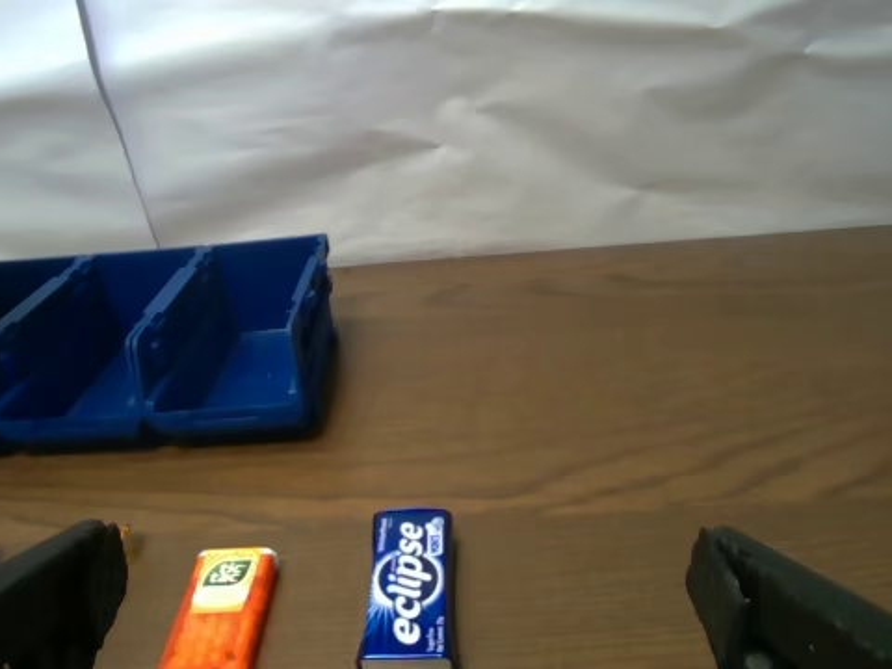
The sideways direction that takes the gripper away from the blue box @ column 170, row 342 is right.
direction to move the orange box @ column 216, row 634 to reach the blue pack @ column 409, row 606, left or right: right
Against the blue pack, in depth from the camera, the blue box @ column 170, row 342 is farther.
